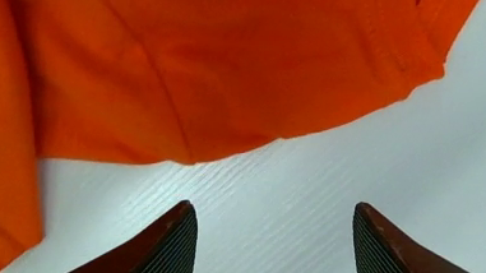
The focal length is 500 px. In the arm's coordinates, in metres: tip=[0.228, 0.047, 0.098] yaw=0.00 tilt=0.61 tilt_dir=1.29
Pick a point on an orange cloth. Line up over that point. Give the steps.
Orange cloth: at (135, 5)
Where the gripper would land: (244, 147)
Gap right in the image ≈ -0.041 m
Gap up in the image ≈ 0.059 m
Image right, in the arm's axes = (cos(yaw), sin(yaw)) = (cos(0.00), sin(0.00)) = (1.000, 0.000)
Image up, in the arm's axes = (-sin(yaw), cos(yaw)) = (0.000, 1.000)
Move = gap right × image right + gap up × image up = -0.041 × (1.000, 0.000) + 0.059 × (0.000, 1.000) = (-0.041, 0.059) m
Goal = tip + move = (0.228, 0.047) + (-0.041, 0.059) = (0.187, 0.106) m
Length of the move = √((-0.041)² + 0.059²) = 0.072 m
Lined up before moving (within 0.02 m)? 0.072 ≥ 0.02, so no
